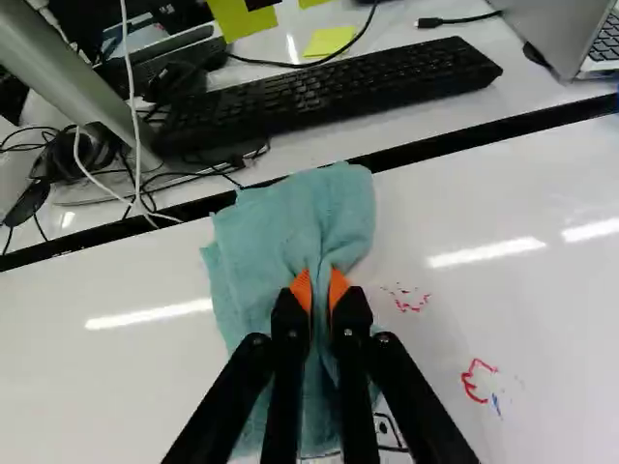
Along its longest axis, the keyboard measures 44 centimetres.
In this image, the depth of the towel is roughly 21 centimetres.
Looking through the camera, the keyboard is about 29 centimetres away.
